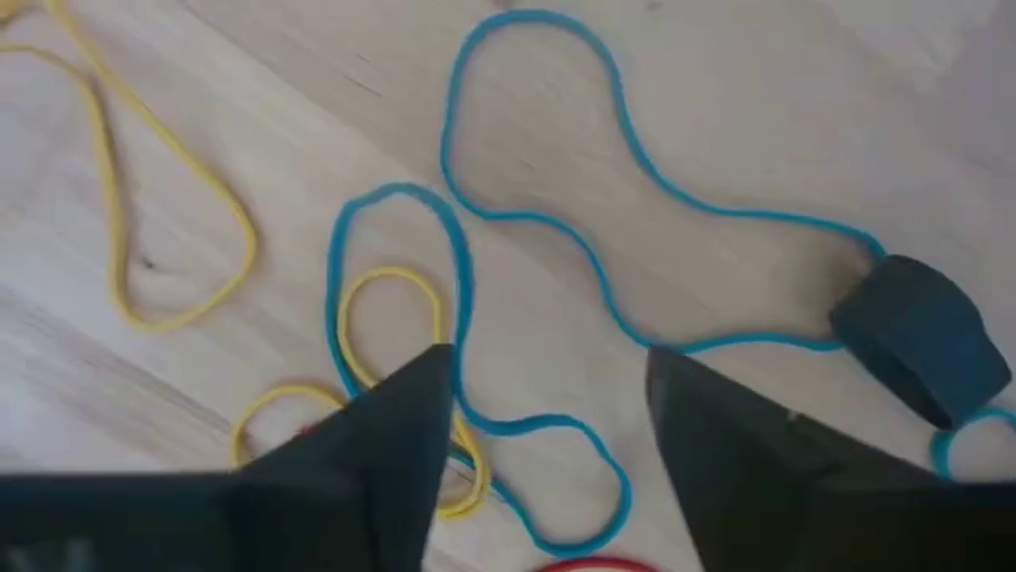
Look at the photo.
Q1. For a 90 mm opening, is the small black block narrow enough?
A1. yes

Q2. Guess how far the small black block is from the lens. (in millimetres)
A2. around 121 mm

